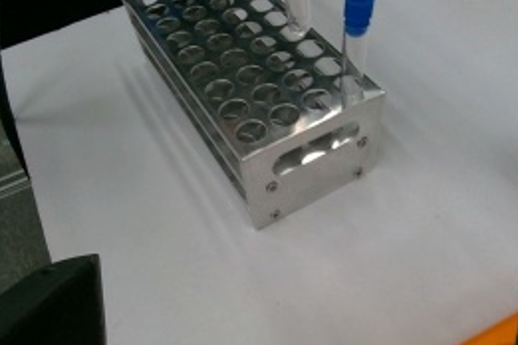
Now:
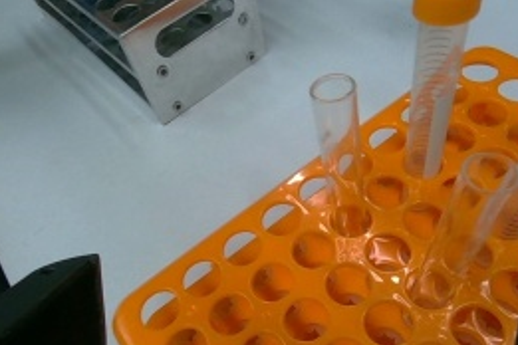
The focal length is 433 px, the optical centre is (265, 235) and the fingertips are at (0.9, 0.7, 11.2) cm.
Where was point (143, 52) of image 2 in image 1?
[259, 172]
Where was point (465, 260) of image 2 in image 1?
out of view
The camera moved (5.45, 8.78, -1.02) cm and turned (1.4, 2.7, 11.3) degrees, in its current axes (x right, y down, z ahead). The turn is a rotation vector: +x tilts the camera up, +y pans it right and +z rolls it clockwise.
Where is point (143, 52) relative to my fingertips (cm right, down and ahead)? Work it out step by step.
In image 1: (259, 172)
Lens distortion: small
Without the rotation = (259, 172) rotated by (-1.4, -2.7, -11.3) degrees = (228, 187)
Shift in y = 187 − 52 = 135 px
Pixels from centre = 187 − 235 = -48 px
Depth = (focal length × move down − pixels from centre × move ahead) / shift = (433 × 8.78 − (-48) × (-1.02)) / 135 = (3801.74 − 48.96) / 135 = 3752.78 / 135 = 27.8 cm
Right of the camera ≈ -7.9 cm
Down from the camera ≈ -11.9 cm
Offset = (right, down, depth) − fingertips = (-7.9, -11.9, 27.8) − (0.9, 0.7, 11.2) = (-8.8, -12.6, 16.6) cm
Would closing now pinch that exact spot? no
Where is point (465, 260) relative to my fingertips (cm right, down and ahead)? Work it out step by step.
In image 1: out of view, so can't triangulate
Depth by eye ≈ 14.2 cm
Right of the camera = (x − centre x) × depth / focal length = (465 − 265) × 14.2 / 433 = 6.6 cm
Down from the camera = (y − centre y) × depth / focal length = (260 − 235) × 14.2 / 433 = 0.8 cm
Offset = (right, down, depth) − fingertips = (6.6, 0.8, 14.2) − (0.9, 0.7, 11.2) = (5.7, 0.1, 3.0) cm
Would closing now pinch that exact spot? no
